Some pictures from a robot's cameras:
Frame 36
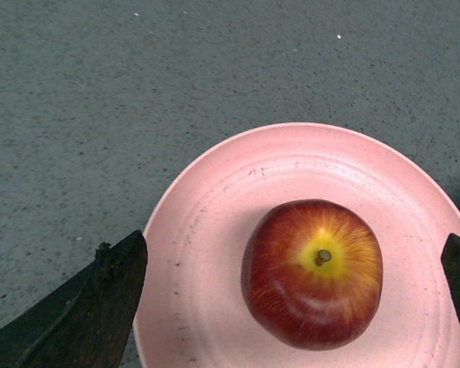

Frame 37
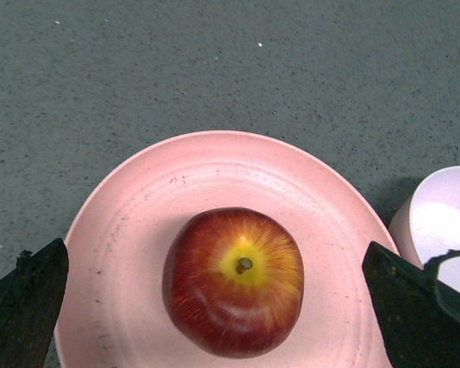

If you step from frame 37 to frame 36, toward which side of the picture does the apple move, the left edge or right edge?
right edge
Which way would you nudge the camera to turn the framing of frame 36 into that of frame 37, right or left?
right
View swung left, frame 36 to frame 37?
no
